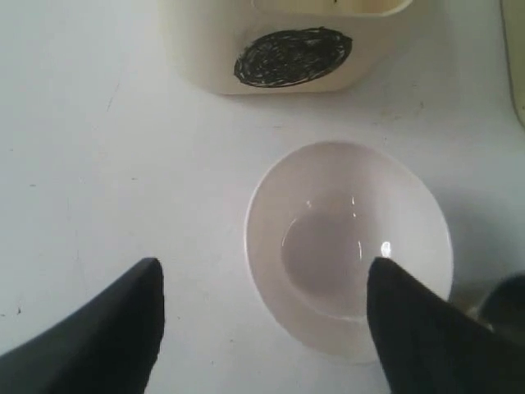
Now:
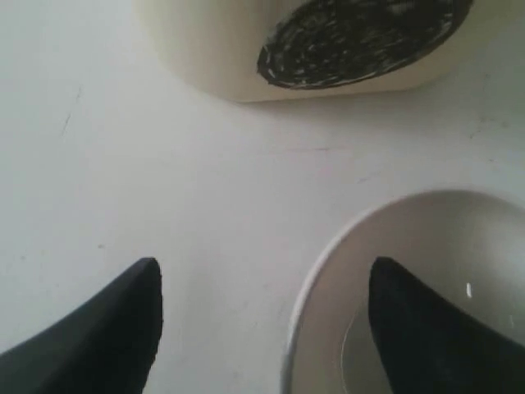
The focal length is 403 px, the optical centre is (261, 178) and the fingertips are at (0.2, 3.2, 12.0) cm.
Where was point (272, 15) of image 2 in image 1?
[242, 42]
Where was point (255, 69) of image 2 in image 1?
[232, 72]
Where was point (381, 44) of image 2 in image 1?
[306, 61]
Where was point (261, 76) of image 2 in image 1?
[236, 77]
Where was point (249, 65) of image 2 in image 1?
[229, 70]
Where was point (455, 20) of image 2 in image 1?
[346, 49]
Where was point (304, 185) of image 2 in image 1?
[264, 148]
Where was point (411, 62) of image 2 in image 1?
[327, 73]
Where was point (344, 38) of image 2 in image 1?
[283, 57]
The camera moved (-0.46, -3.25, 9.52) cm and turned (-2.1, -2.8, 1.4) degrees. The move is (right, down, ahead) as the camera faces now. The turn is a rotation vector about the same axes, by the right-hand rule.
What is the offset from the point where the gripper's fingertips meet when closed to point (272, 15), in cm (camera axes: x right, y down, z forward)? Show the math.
Match in image 1: (242, 42)
Lens distortion: small
With the camera's turn undone = (242, 42) rotated by (2.1, 2.8, -1.4) degrees = (258, 26)
Disparity in x = 258 − 272 = -14 px
Pixels from centre = 258 − 261 = -3 px
Depth = (focal length × move right − pixels from centre × move ahead) ÷ disparity = (403 × (-0.46) − (-3) × 9.52) ÷ (-14) = (-185.38 − (-28.56)) ÷ (-14) = -156.82 ÷ (-14) = 11.2 cm
Right of the camera = (x − centre x) × depth ÷ focal length = (272 − 261) × 11.2 ÷ 403 = 0.3 cm
Down from the camera = (y − centre y) × depth ÷ focal length = (15 − 178) × 11.2 ÷ 403 = -4.5 cm
Offset = (right, down, depth) − fingertips = (0.3, -4.5, 11.2) − (0.2, 3.2, 12.0) = (0.1, -7.7, -0.8) cm
Between the fingers? no
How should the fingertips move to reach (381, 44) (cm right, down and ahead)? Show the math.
Match in image 1: (306, 61)
Lens distortion: small
With the camera's turn undone = (306, 61) rotated by (2.1, 2.8, -1.4) degrees = (324, 43)
Disparity in x = 324 − 381 = -57 px
Pixels from centre = 324 − 261 = 63 px
Depth = (focal length × move right − pixels from centre × move ahead) ÷ disparity = (403 × (-0.46) − 63 × 9.52) ÷ (-57) = (-185.38 − 599.76) ÷ (-57) = -785.14 ÷ (-57) = 13.8 cm
Right of the camera = (x − centre x) × depth ÷ focal length = (381 − 261) × 13.8 ÷ 403 = 4.1 cm
Down from the camera = (y − centre y) × depth ÷ focal length = (44 − 178) × 13.8 ÷ 403 = -4.6 cm
Offset = (right, down, depth) − fingertips = (4.1, -4.6, 13.8) − (0.2, 3.2, 12.0) = (3.9, -7.8, 1.8) cm
Between the fingers? no
